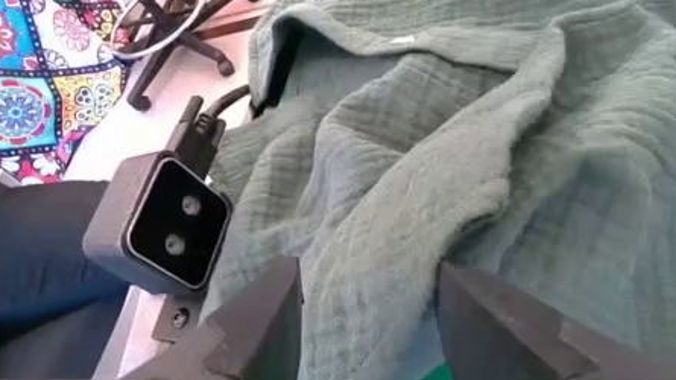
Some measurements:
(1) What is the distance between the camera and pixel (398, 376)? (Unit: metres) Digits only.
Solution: 0.12
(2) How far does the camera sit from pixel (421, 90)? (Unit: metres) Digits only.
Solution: 0.19
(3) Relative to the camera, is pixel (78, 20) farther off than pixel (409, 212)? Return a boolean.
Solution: True
